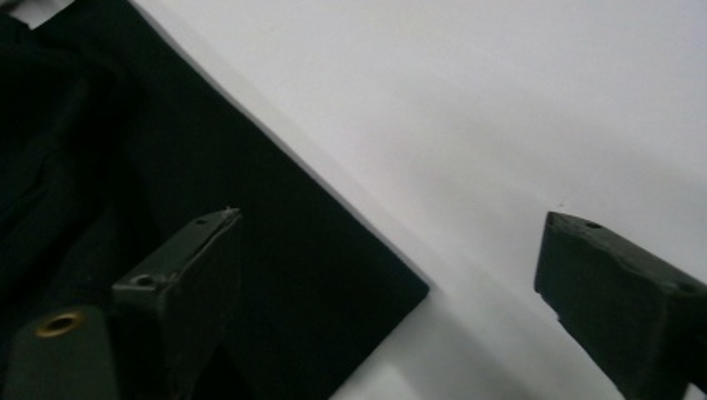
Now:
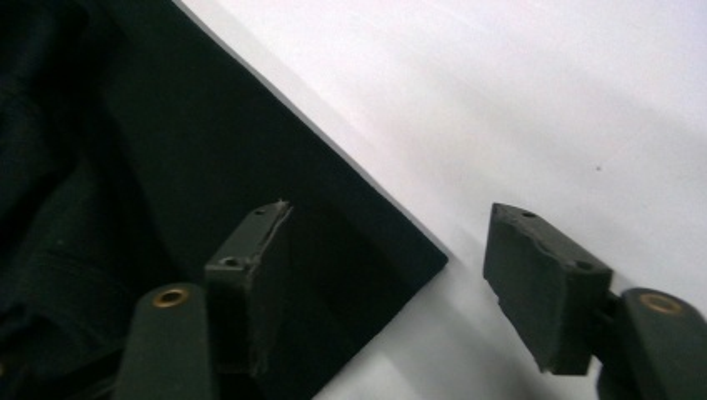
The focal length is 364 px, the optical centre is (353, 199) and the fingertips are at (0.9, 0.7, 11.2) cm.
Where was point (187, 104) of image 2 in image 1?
[201, 153]
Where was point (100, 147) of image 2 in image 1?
[124, 193]
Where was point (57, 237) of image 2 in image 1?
[86, 274]
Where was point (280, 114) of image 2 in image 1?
[282, 161]
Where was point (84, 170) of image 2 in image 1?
[110, 214]
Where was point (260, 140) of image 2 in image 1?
[266, 185]
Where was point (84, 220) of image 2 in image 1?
[109, 259]
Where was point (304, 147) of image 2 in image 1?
[304, 191]
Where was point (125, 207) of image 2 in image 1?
[145, 246]
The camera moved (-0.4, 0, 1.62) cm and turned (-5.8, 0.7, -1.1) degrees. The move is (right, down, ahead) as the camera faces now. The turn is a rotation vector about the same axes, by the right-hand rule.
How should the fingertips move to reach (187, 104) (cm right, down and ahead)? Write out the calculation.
Same point in image 1: (201, 153)
Lens distortion: small
Corrected for the turn = (201, 153) rotated by (5.8, -0.7, 1.1) degrees = (194, 112)
Shift in y = 112 − 104 = 8 px, too small to triangulate
Depth by eye ≈ 15.2 cm
Right of the camera = (x − centre x) × depth ÷ focal length = (187 − 353) × 15.2 ÷ 364 = -6.9 cm
Down from the camera = (y − centre y) × depth ÷ focal length = (104 − 199) × 15.2 ÷ 364 = -4.0 cm
Offset = (right, down, depth) − fingertips = (-6.9, -4.0, 15.2) − (0.9, 0.7, 11.2) = (-7.8, -4.7, 4.0) cm
Between the fingers? no
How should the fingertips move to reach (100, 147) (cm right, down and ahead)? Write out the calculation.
Same point in image 1: (124, 193)
Lens distortion: small, but there's too little parallax to triangulate reliably
Depth by eye ≈ 15.2 cm
Right of the camera = (x − centre x) × depth ÷ focal length = (100 − 353) × 15.2 ÷ 364 = -10.6 cm
Down from the camera = (y − centre y) × depth ÷ focal length = (147 − 199) × 15.2 ÷ 364 = -2.2 cm
Offset = (right, down, depth) − fingertips = (-10.6, -2.2, 15.2) − (0.9, 0.7, 11.2) = (-11.5, -2.9, 4.0) cm
Between the fingers? no
